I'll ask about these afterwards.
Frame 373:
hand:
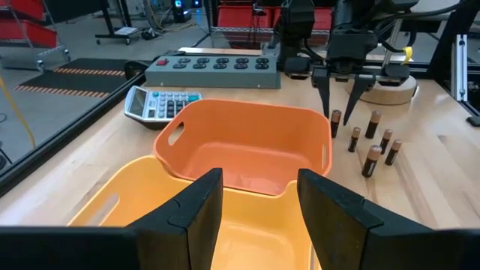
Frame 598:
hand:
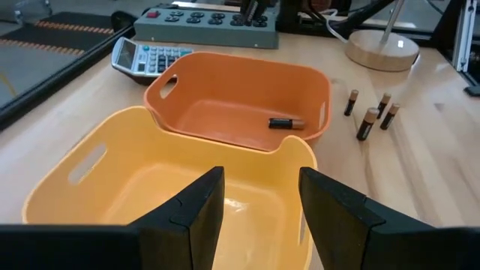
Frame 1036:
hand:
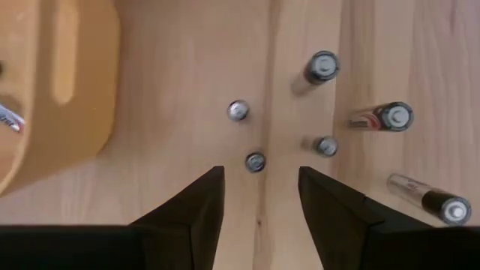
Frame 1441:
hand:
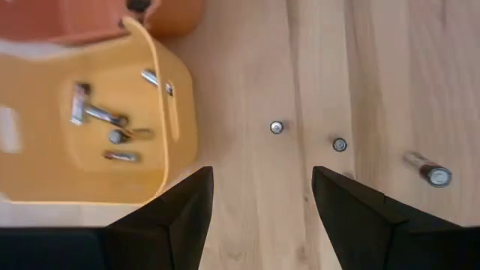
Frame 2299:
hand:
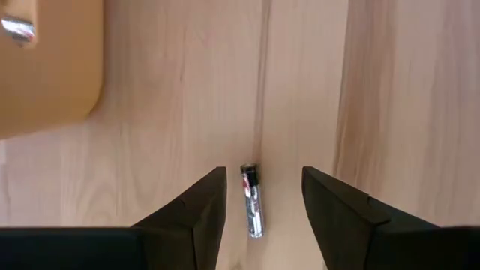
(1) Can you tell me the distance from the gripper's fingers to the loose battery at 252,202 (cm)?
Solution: 4.5 centimetres
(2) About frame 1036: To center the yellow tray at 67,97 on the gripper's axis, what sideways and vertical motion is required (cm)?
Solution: left 9.7 centimetres, up 3.3 centimetres
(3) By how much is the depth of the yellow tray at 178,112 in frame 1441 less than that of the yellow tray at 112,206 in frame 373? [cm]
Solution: 4.8 centimetres
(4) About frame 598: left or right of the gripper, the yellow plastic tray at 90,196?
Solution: left
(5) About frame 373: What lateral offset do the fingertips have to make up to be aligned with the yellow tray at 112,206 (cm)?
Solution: left 15.0 centimetres
